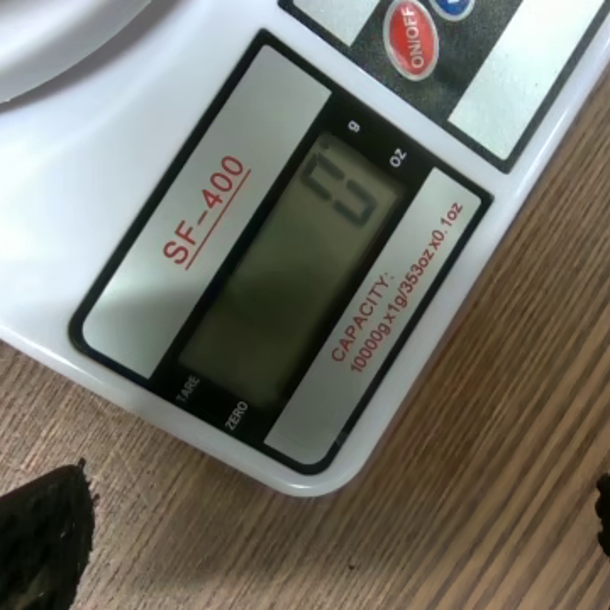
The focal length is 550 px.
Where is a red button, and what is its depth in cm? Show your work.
Location: (410, 33)
Opposite edges: (385, 40), (438, 40)
Span in the image = 438 - 385 = 53 px
Physical span ~ 1.1 cm
Depth = focal length * physical span / span in the image = 550 * 1.1 / 53 = 11.4 cm
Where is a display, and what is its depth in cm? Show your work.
Location: (251, 344)
Opposite edges: (225, 388), (368, 162)
Span in the image = sqrt((368 - 225)**2 + (388 - 162)**2) = 267 px
Physical span ~ 5.2 cm
Depth = focal length * physical span / span in the image = 550 * 5.2 / 267 = 10.7 cm
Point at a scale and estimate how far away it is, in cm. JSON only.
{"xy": [214, 221], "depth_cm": 10.2}
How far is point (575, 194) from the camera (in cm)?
13.2
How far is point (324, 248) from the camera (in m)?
0.107
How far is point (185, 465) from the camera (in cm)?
12.4
